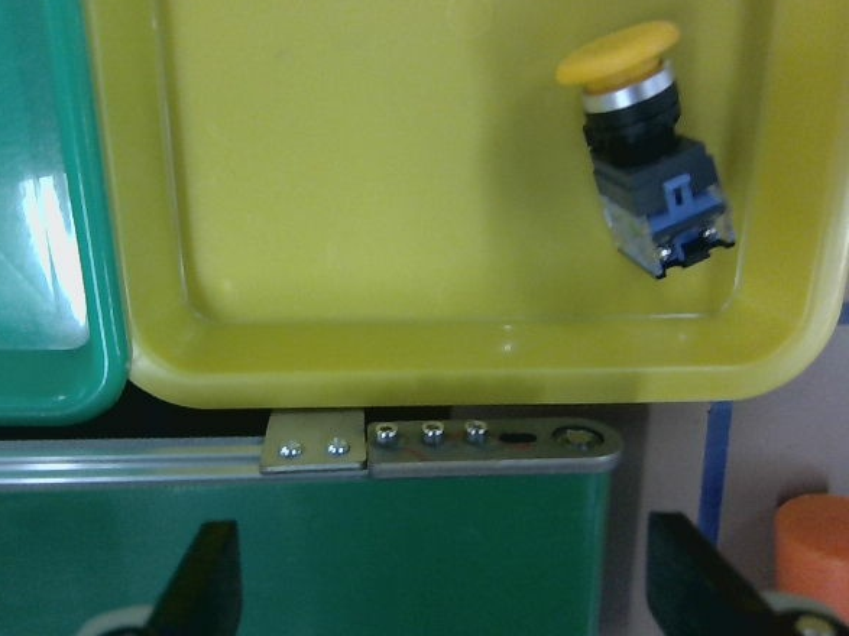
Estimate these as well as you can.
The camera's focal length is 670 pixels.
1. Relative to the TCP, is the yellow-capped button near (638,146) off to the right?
yes
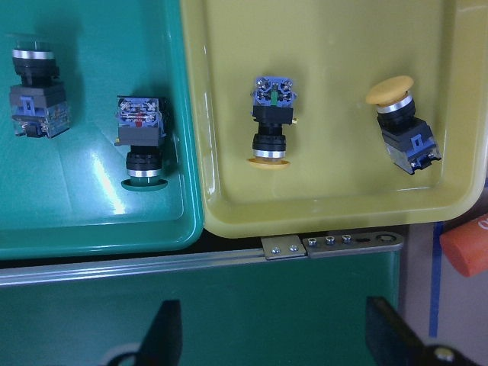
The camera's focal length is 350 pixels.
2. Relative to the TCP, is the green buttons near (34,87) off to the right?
no
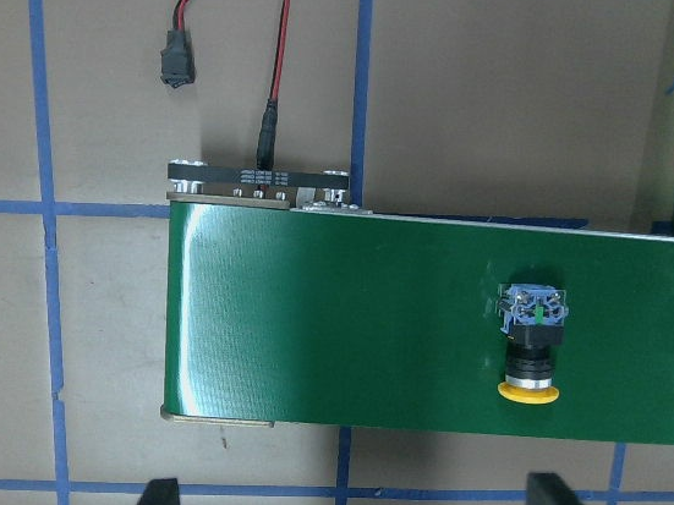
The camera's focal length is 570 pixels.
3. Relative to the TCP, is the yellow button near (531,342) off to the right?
yes
